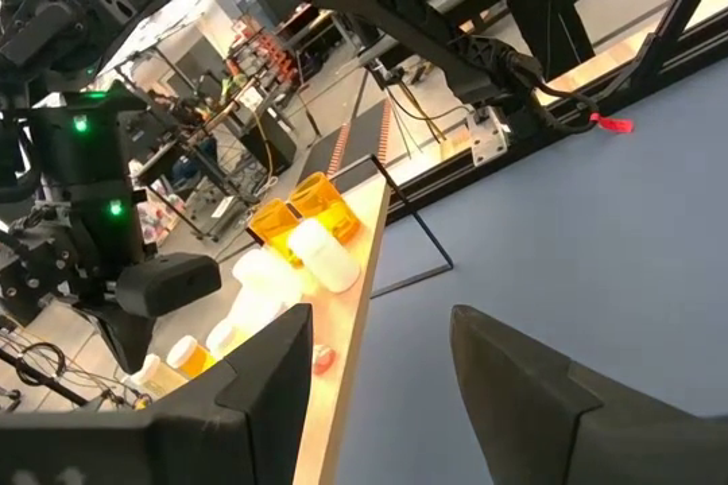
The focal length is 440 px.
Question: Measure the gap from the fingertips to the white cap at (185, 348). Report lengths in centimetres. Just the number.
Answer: 27.4

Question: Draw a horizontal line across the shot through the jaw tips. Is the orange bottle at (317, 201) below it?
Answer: nope

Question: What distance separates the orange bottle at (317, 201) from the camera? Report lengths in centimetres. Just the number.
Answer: 42.0

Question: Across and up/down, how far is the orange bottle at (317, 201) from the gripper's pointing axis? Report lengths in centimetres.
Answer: left by 3.6 and down by 4.7

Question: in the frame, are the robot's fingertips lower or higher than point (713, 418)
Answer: higher

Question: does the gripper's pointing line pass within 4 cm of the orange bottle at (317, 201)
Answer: nope

